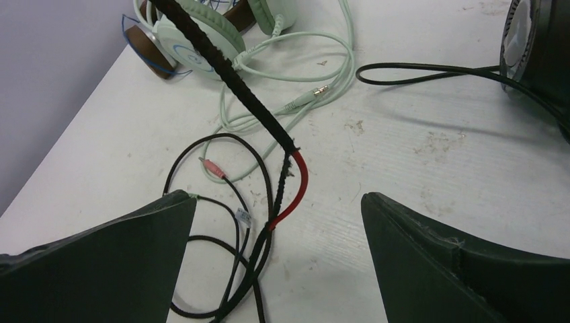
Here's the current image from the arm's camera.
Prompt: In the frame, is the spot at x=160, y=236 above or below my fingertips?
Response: Below

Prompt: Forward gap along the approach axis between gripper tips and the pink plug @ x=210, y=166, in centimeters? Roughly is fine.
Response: 11 cm

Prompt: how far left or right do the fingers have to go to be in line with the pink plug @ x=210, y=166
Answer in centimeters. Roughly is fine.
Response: Left by 7 cm

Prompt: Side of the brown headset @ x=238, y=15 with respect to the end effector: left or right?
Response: Left

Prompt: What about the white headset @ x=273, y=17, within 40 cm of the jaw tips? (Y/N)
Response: Y

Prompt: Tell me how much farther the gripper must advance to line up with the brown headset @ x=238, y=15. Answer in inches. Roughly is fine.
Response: 13 in

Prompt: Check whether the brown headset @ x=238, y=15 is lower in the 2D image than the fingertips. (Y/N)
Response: N

